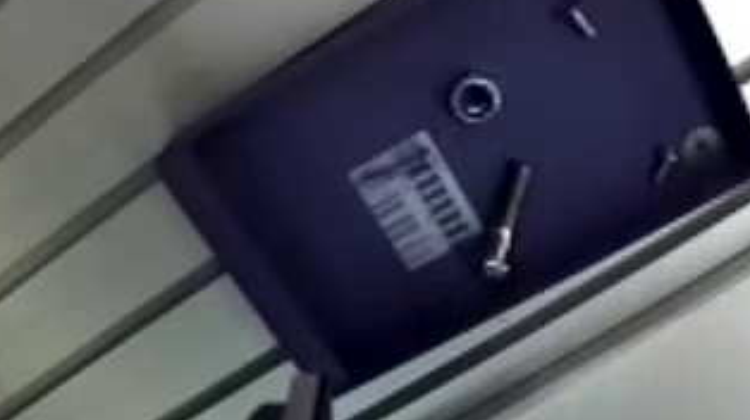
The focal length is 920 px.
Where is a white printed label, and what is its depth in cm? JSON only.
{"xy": [404, 182], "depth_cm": 36.9}
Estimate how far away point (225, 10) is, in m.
0.342
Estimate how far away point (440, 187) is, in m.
0.370
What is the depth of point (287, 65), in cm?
34.2
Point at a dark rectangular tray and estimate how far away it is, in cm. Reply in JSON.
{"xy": [610, 94], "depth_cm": 35.3}
